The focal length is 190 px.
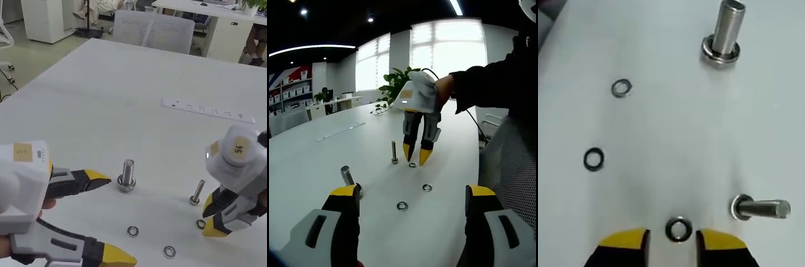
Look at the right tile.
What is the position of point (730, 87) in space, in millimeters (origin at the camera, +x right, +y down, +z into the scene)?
(52, -41, 161)

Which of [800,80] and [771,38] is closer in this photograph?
[800,80]

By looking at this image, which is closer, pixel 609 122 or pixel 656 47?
pixel 609 122

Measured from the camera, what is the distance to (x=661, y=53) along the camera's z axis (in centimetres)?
17.5

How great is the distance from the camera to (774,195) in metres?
0.13

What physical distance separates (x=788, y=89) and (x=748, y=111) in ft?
0.19

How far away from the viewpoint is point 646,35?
0.18 meters

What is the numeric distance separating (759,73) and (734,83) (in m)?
0.03

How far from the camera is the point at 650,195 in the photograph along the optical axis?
131 mm

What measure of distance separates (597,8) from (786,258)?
353mm

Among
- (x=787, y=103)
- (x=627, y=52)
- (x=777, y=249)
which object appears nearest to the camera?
(x=777, y=249)

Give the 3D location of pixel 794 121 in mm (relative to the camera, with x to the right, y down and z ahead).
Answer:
(113, -13, 150)

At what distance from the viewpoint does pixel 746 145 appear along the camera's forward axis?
14.3 centimetres

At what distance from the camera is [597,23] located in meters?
0.20

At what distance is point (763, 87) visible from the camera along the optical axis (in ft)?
0.53

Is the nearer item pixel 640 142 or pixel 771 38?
pixel 640 142

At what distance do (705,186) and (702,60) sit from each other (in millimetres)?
115

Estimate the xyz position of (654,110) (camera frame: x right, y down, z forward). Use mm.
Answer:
(-14, -18, 154)

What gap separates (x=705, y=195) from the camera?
130 millimetres

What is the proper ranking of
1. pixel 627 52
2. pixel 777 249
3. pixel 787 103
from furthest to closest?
pixel 627 52 → pixel 787 103 → pixel 777 249

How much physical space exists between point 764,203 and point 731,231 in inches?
1.81

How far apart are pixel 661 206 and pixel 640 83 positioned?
10.3 centimetres

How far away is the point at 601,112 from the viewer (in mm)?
154
